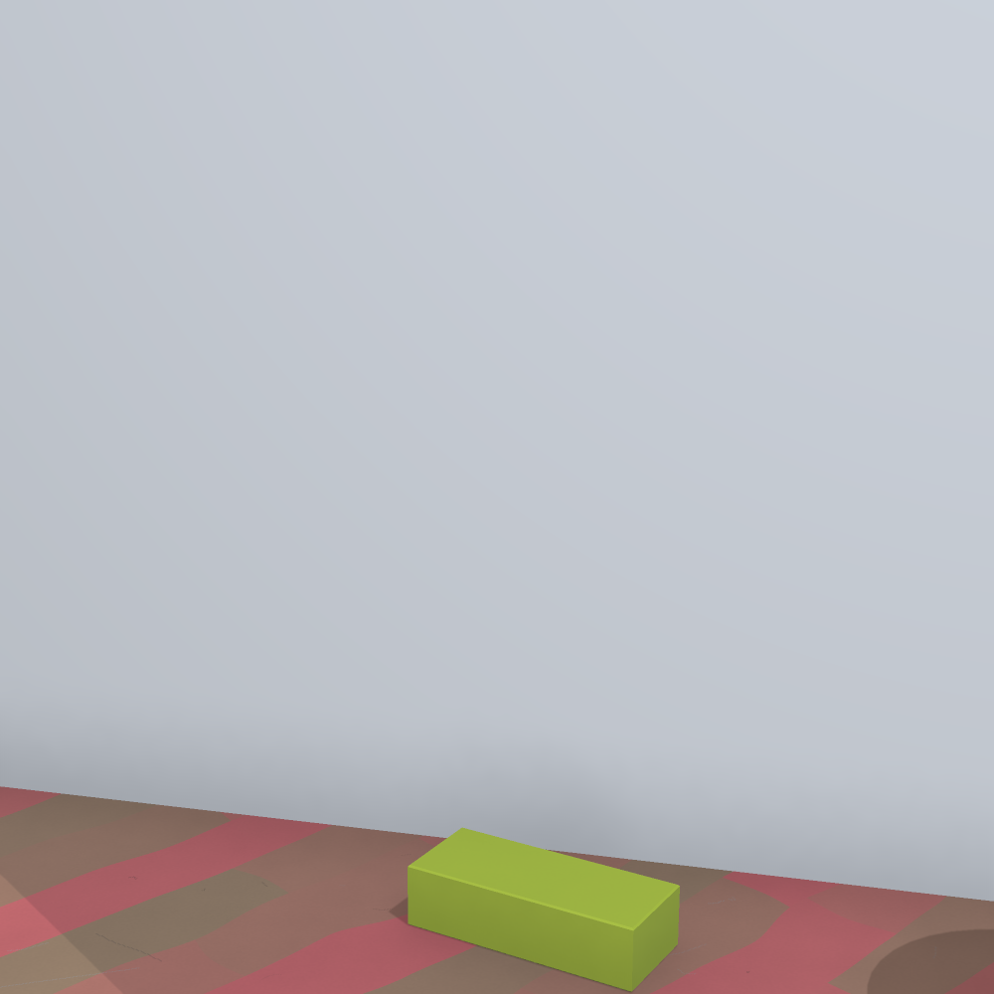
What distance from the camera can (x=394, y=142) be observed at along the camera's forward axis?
468 mm

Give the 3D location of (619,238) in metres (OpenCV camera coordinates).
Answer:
(0.033, -0.069, 0.460)

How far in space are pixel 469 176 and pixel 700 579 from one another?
0.128 meters

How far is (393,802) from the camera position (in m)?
0.519

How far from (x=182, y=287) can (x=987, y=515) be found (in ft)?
0.764

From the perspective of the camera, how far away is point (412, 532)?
0.495 m

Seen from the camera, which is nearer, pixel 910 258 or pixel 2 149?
pixel 910 258

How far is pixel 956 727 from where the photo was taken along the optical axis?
1.543 ft

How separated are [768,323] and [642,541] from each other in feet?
0.231

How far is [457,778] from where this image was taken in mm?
511

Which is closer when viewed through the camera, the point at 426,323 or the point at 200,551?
the point at 426,323

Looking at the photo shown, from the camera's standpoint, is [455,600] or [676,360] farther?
[455,600]

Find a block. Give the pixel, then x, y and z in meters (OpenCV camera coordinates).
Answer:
(545,908), at (0.012, 0.105, 0.441)

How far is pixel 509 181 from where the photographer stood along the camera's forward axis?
1.520 ft

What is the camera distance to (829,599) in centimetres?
47.0

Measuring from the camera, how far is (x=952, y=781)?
47.4cm

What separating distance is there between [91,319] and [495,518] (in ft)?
0.435

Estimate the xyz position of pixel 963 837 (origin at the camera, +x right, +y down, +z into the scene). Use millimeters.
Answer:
(130, 95, 478)
